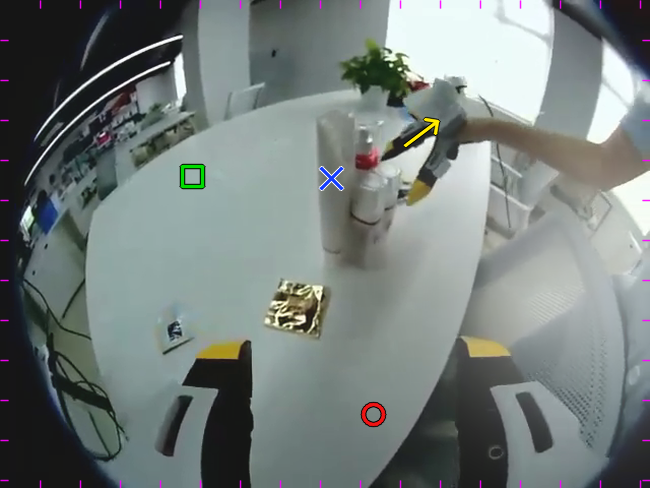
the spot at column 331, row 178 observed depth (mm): 172
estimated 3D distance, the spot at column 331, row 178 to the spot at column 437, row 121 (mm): 198
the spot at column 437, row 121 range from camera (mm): 244
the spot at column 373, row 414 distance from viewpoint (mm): 162
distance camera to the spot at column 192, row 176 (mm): 437
